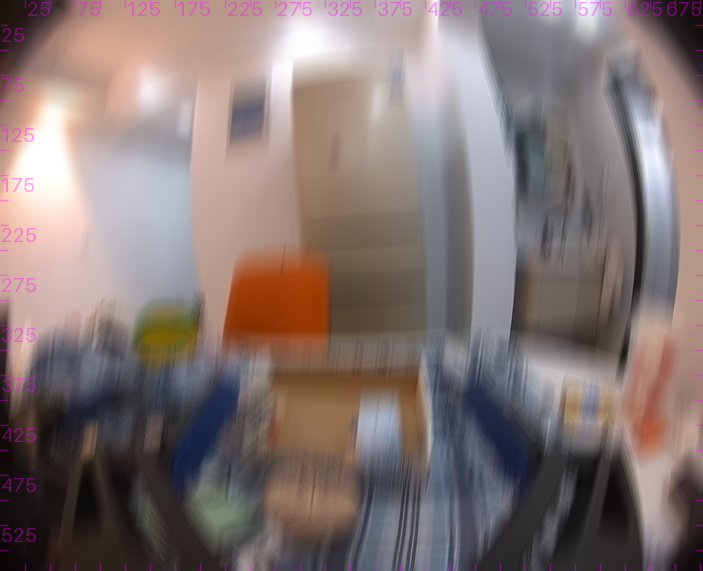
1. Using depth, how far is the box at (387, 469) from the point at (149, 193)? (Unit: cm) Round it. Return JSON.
{"answer_cm": 340}
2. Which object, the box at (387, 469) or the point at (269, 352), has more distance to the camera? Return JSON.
{"answer": "point at (269, 352)"}
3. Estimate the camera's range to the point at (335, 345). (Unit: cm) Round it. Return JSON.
{"answer_cm": 121}
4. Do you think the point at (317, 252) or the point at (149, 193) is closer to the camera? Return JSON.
{"answer": "point at (317, 252)"}
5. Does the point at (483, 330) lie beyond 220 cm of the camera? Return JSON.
{"answer": false}
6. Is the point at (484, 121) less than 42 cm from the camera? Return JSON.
{"answer": false}
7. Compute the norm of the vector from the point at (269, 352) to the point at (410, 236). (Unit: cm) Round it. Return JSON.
{"answer_cm": 77}
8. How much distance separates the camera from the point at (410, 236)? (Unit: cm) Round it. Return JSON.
{"answer_cm": 108}
